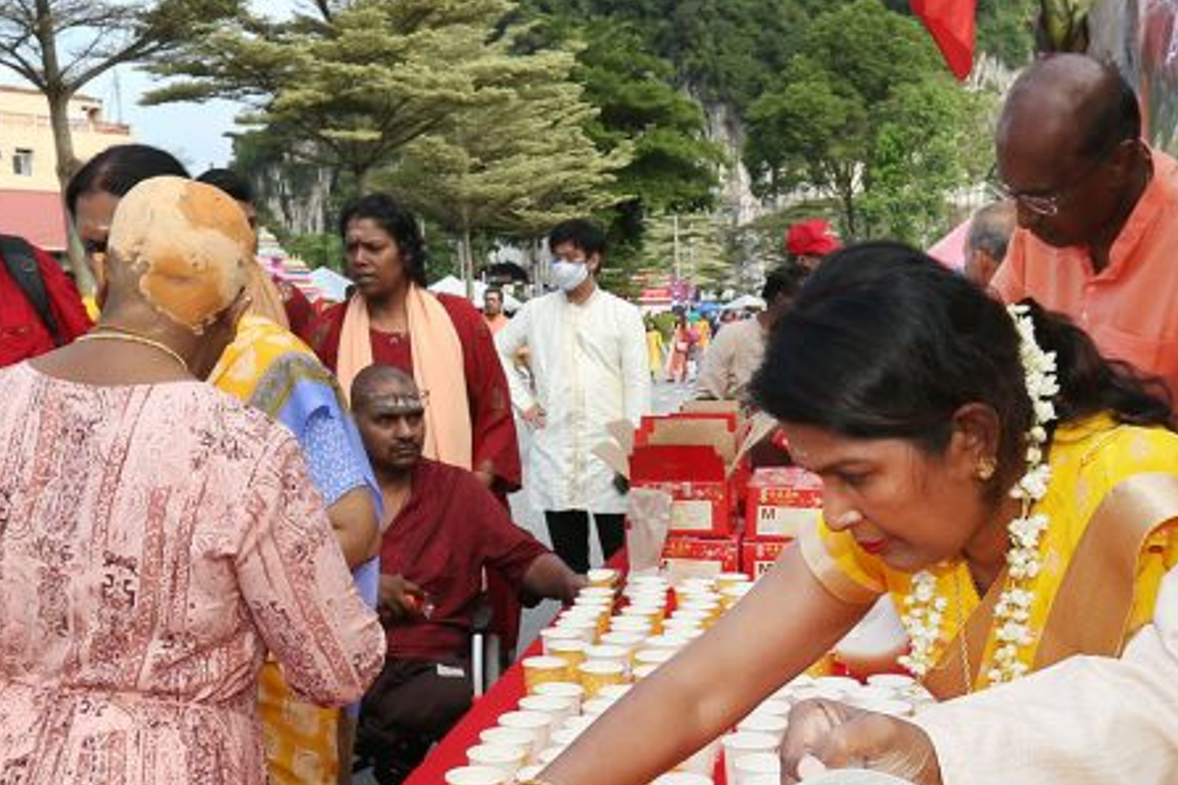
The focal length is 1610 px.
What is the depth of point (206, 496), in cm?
140.1
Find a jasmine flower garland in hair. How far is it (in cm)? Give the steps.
Location: (1015, 538)
Edge pixels: (976, 686), (1034, 309)
Apparent size = sqrt((1034 - 976)**2 + (686 - 309)**2) = 381 px
Real size ~ 32.6 cm
Distance = focal length * real size / apparent size = 1610 * 32.6 / 381 = 137.8 cm
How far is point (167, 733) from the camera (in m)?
1.44
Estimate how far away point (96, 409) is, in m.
1.39
